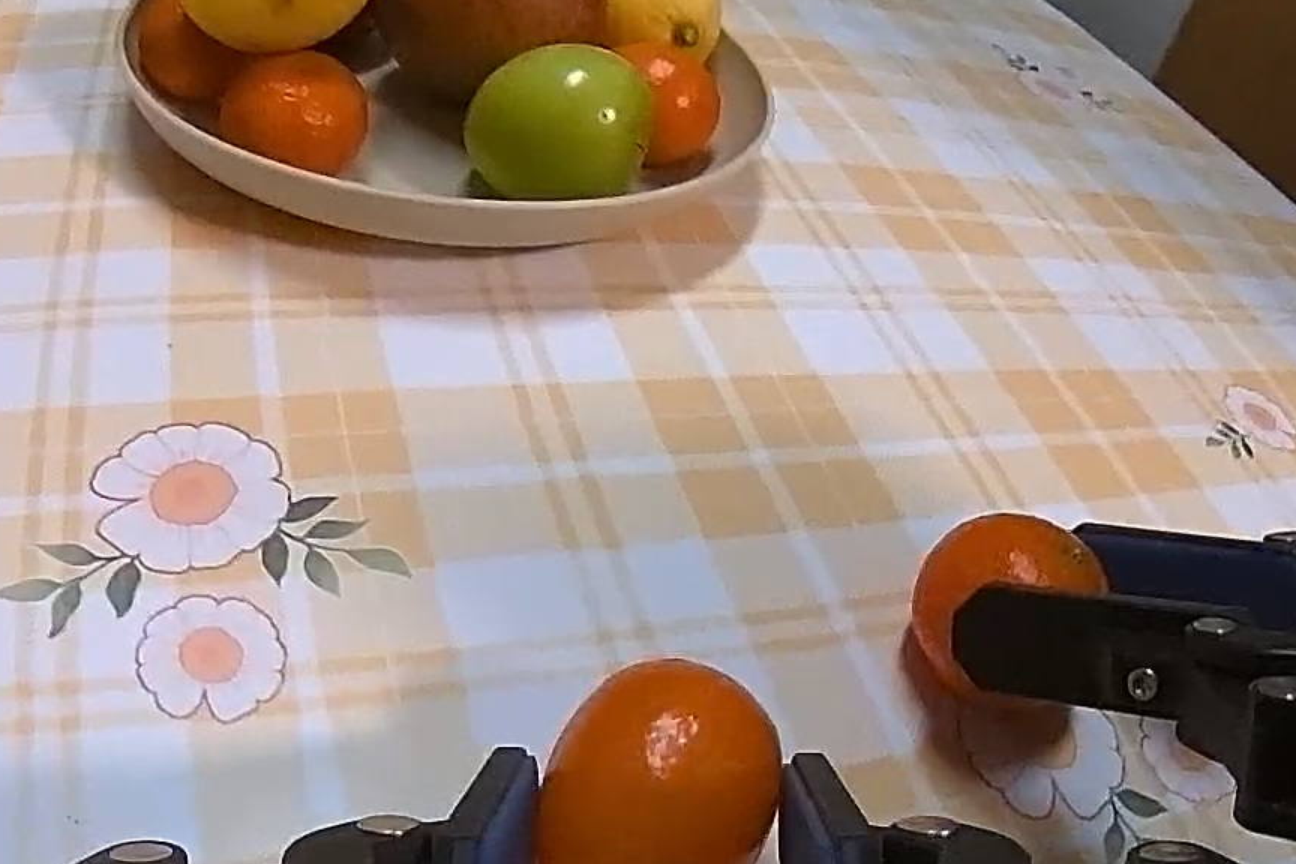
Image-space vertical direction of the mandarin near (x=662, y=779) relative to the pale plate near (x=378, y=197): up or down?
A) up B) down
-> B
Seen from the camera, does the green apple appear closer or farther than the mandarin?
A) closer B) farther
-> B
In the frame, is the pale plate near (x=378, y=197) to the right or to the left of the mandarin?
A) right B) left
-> B
